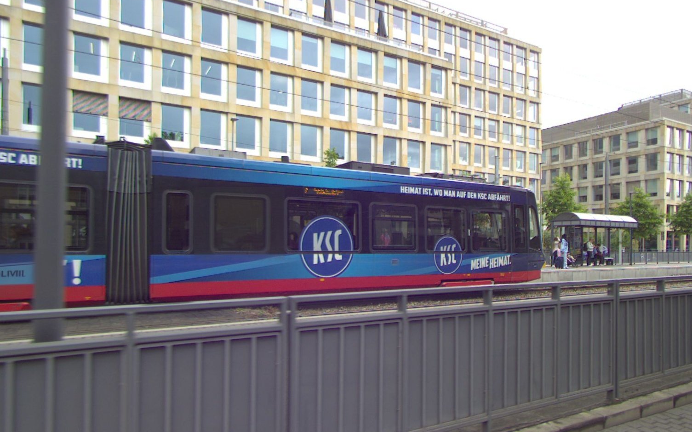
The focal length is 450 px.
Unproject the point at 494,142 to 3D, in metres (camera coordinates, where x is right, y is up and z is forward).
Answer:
(21.13, 9.99, 64.27)

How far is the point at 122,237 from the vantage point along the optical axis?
9.10m

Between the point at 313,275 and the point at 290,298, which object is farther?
the point at 290,298

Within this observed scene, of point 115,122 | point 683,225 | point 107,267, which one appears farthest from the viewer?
point 683,225

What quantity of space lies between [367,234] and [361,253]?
1.64 feet

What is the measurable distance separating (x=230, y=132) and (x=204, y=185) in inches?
1057

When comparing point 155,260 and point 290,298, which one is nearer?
point 155,260

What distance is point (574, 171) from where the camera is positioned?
77.6 meters

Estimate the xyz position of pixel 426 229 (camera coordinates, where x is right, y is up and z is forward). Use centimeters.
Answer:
(226, -37, 1255)

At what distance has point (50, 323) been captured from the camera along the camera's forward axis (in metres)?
8.36

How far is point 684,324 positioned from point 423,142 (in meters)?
41.2

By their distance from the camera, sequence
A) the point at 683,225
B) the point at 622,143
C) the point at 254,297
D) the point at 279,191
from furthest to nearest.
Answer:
the point at 622,143 → the point at 683,225 → the point at 254,297 → the point at 279,191

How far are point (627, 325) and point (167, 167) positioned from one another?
28.0ft

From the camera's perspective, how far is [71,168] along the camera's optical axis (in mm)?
8641

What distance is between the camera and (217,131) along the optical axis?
35312 mm

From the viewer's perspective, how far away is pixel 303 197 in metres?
10.8

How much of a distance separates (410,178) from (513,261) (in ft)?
15.3

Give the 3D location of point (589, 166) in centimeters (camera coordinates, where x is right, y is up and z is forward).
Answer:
(4065, 794, 7514)

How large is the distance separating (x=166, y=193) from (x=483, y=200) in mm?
9013

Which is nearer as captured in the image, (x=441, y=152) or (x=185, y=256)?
(x=185, y=256)

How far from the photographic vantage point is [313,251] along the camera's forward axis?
1093 cm

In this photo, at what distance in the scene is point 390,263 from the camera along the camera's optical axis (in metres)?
12.0

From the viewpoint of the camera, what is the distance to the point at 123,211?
9112mm
